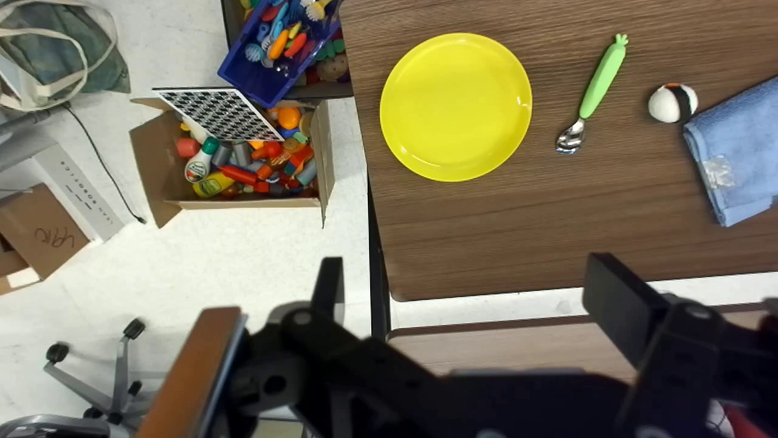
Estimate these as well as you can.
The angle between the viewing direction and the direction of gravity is 29°.
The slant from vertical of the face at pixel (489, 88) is 89°.
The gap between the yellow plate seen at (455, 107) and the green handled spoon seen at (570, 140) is 4.6 cm.
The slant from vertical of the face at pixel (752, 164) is 89°.
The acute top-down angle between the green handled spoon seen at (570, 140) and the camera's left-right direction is 73°.
